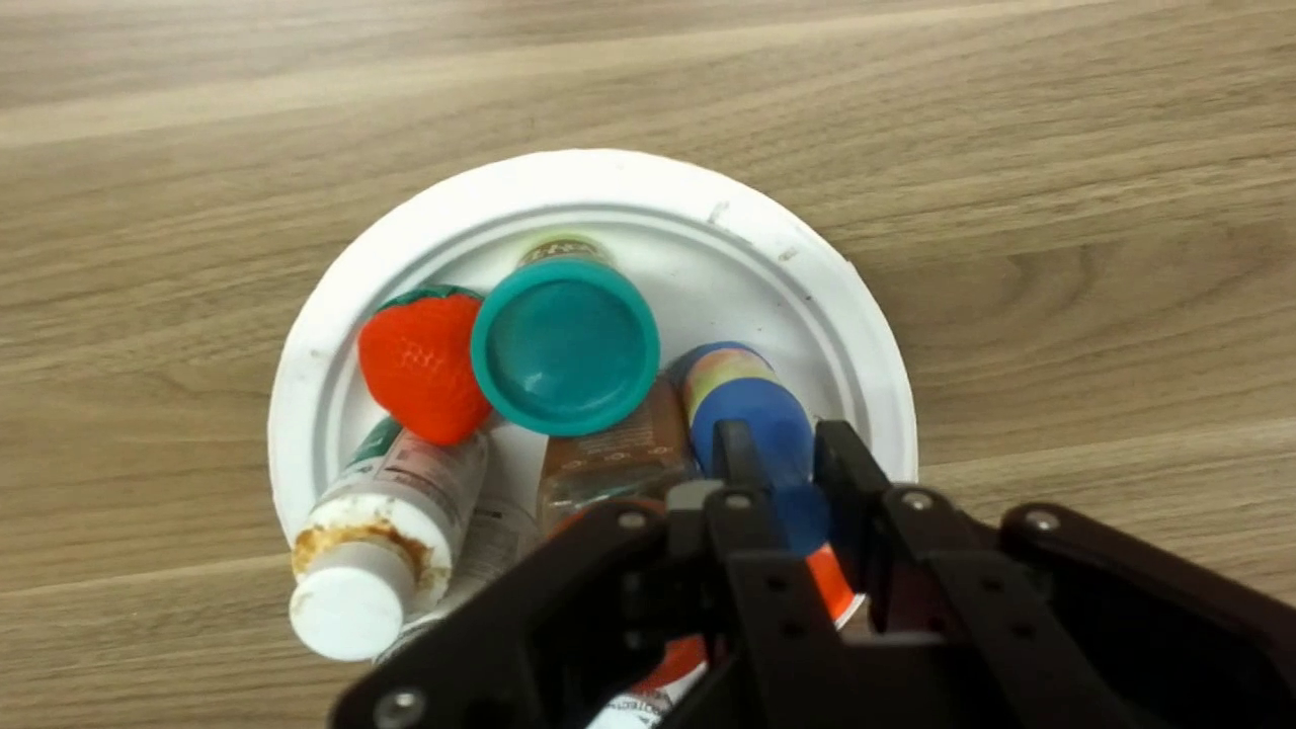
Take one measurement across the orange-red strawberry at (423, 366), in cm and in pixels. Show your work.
True size ≈ 4.3 cm
Edge pixels: (417, 299), (430, 443)
Size in the image = √((430 - 417)² + (443 - 299)²) = 145 px
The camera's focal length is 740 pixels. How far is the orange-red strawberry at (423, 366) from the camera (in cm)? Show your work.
Depth = focal length · true size / size in the image = 740 · 4.3 / 145 = 21.9 cm
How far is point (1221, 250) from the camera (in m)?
0.259
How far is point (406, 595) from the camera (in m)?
0.179
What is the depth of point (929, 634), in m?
0.102
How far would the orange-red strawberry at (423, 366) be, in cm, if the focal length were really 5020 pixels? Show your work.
Depth = focal length · true size / size in the image = 5020 · 4.3 / 145 = 148.9 cm
